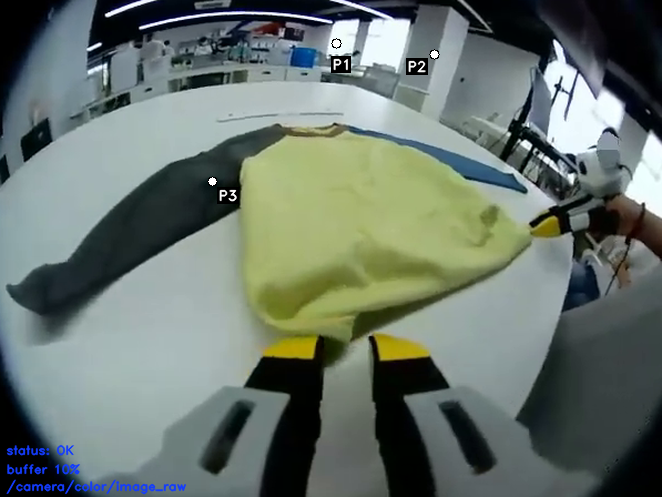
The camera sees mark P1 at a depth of 465.1cm.
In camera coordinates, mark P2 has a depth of 276.9cm.
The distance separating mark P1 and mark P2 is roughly 339.3cm.
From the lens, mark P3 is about 21.8cm away.
